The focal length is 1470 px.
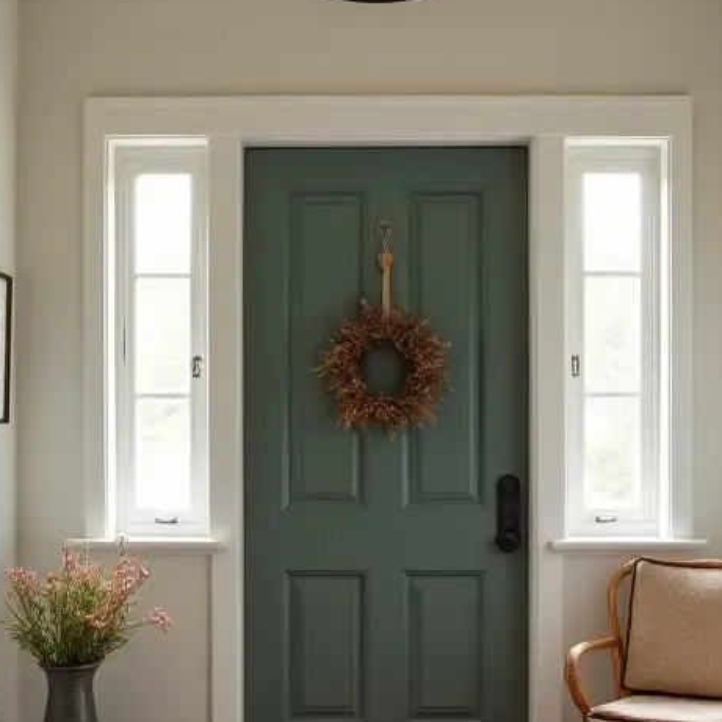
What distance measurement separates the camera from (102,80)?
5121mm

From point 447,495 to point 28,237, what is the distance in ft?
5.47

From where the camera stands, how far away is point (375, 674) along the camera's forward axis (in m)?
5.02

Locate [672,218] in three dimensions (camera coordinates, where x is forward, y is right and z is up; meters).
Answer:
(5.03, 1.05, 0.47)

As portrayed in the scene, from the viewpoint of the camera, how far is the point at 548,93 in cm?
508

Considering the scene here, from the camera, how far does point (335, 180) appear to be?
5156 mm

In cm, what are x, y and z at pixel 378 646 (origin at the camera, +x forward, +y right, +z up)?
(503, 6, -98)

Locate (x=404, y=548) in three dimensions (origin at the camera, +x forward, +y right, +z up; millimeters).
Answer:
(5051, 151, -649)

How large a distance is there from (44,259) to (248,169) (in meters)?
0.76

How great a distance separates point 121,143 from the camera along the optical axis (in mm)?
5152

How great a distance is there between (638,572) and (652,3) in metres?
1.91

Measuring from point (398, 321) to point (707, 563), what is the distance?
51.4 inches

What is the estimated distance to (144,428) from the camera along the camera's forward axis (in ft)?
16.7

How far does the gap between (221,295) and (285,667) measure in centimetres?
130

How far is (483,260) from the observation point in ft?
16.8

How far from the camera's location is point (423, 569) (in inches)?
199

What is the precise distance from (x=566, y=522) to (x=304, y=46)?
1832 mm

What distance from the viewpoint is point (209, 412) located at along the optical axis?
16.5 feet
